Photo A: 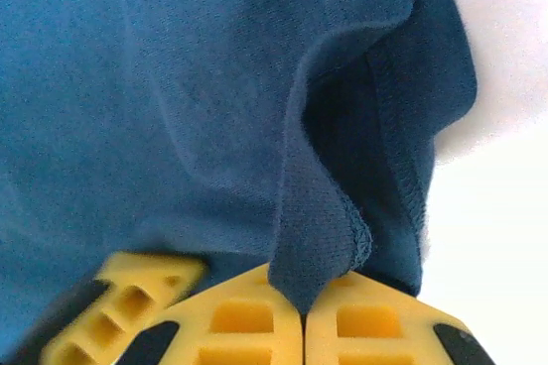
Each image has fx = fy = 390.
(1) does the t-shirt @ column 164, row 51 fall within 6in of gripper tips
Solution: Yep.
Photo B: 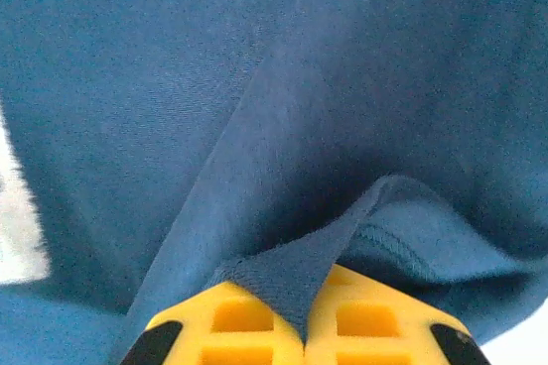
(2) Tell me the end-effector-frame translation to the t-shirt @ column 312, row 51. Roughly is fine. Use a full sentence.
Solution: Seen from the gripper's frame, the fingertips reach the t-shirt @ column 312, row 51 by moving 0in right, 2in up and 2in forward.
